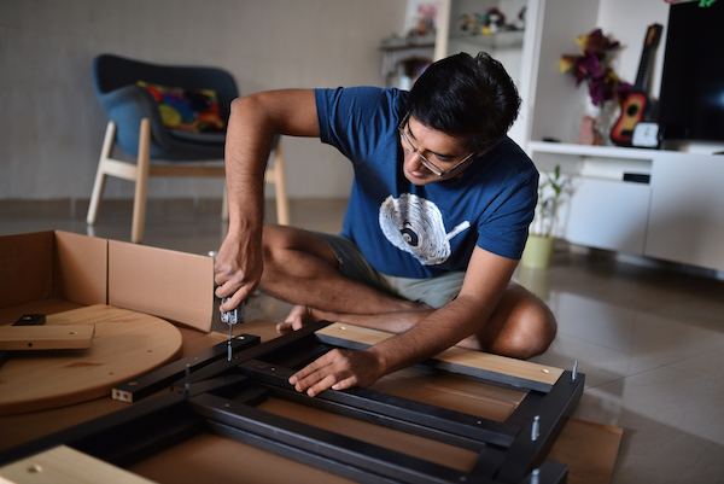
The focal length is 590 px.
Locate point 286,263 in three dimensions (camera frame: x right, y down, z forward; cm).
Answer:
(-18, 5, 140)

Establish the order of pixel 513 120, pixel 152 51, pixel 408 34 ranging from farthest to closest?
1. pixel 408 34
2. pixel 152 51
3. pixel 513 120

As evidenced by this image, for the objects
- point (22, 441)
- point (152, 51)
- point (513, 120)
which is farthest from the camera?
point (152, 51)

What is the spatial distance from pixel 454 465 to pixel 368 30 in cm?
403

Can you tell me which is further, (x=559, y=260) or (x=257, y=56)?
(x=257, y=56)

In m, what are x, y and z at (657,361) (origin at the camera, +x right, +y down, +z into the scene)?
(0.73, 0.29, 1.47)

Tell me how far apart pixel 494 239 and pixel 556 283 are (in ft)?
4.56

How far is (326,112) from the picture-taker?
3.81ft

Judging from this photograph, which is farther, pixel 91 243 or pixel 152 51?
pixel 152 51

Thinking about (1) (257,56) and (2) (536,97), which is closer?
(2) (536,97)

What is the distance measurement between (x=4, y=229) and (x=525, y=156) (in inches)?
87.3

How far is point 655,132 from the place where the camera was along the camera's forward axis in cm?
265

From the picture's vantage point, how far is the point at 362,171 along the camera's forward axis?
127 cm

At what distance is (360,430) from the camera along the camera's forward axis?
0.86 metres

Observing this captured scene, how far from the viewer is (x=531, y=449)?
74 cm

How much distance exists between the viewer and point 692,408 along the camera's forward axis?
1175mm

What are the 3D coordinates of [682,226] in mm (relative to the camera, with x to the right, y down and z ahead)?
(1267, -62, 2352)

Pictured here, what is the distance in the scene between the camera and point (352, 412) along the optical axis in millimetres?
875

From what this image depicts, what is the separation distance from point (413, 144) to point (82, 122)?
2.53 meters

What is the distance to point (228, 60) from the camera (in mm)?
3594

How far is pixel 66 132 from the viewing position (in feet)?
9.70

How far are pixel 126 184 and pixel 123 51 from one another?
0.69 meters

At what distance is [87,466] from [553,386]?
0.69m
